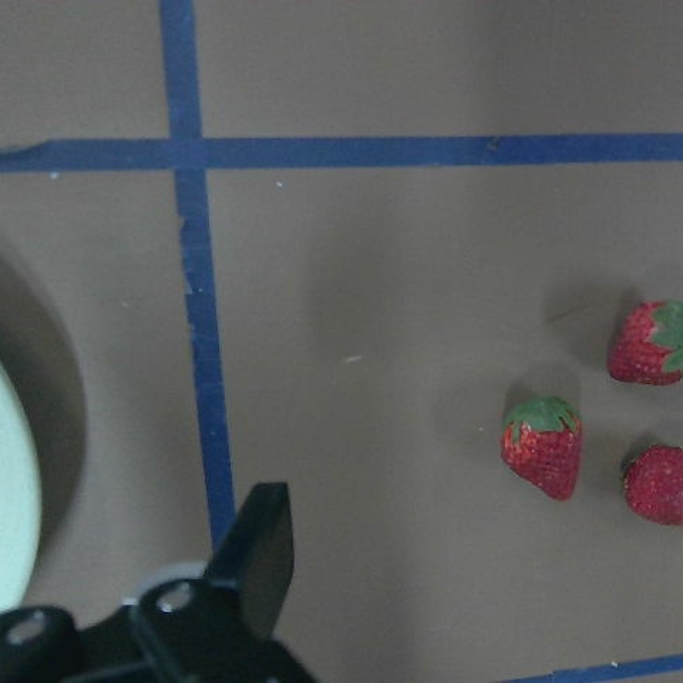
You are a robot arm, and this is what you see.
Operator: Is 290 millimeters more than the distance from the fingertips to the plate located at (7, 480)?
A: No B: Yes
Robot: B
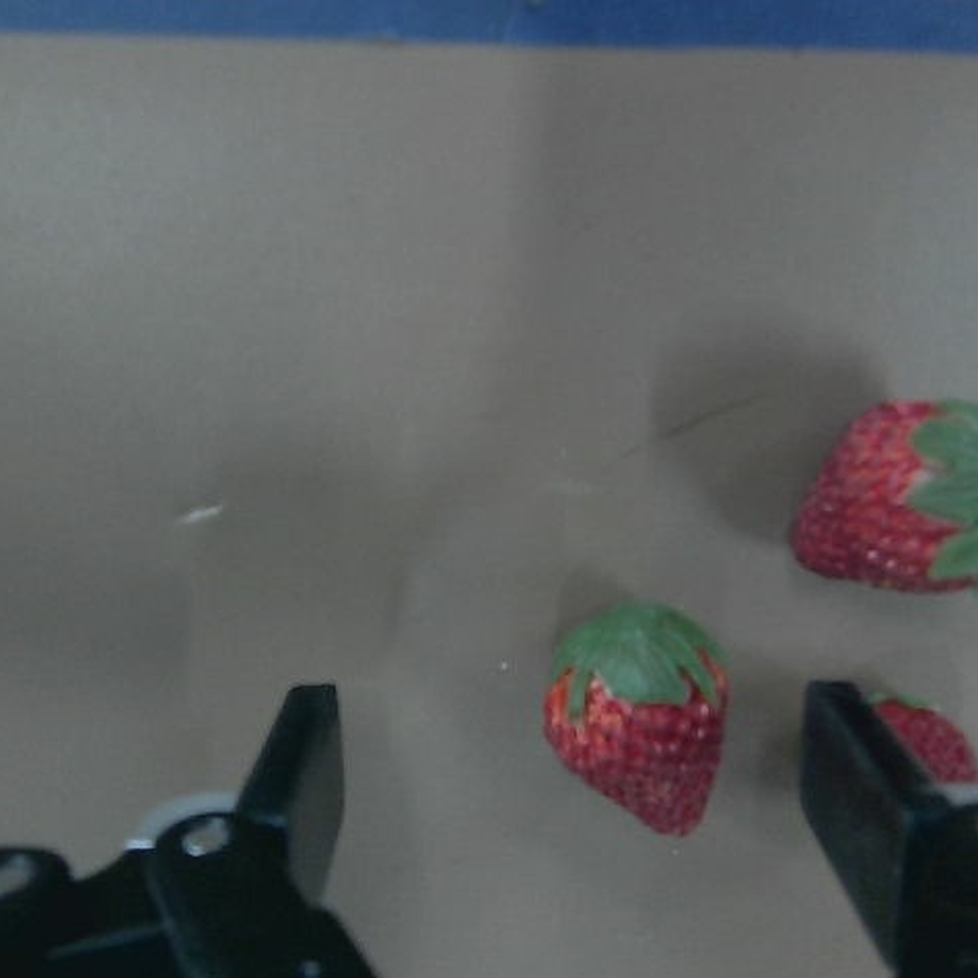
Operator: Is 30 millimeters more than the distance from the fingertips to the small red strawberry located at (639, 690)?
A: No B: Yes
Robot: B
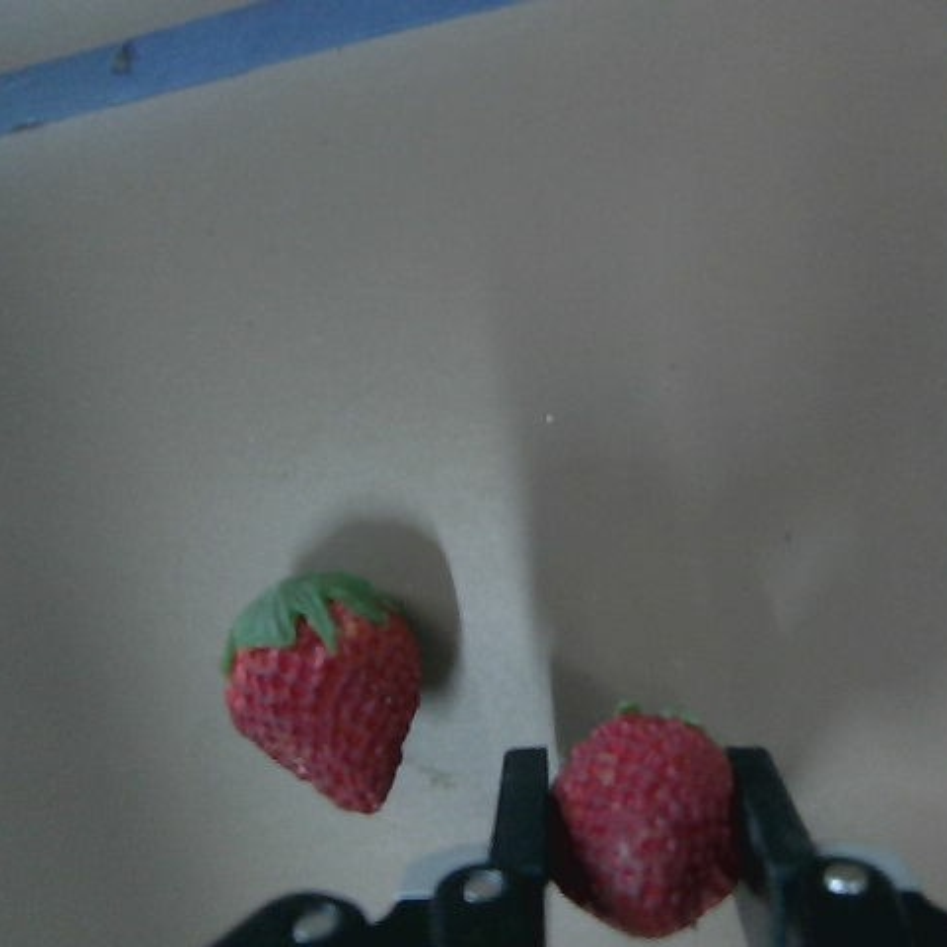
Operator: Is 25 millimeters more than the distance from the fingertips to the small red strawberry located at (320, 665)?
A: No B: Yes
Robot: A
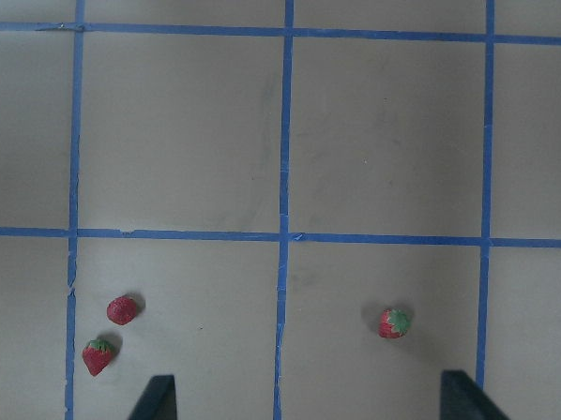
Operator: Is 900 millimeters more than the distance from the fingertips to the small red strawberry located at (98, 352)?
A: Yes B: No
Robot: A
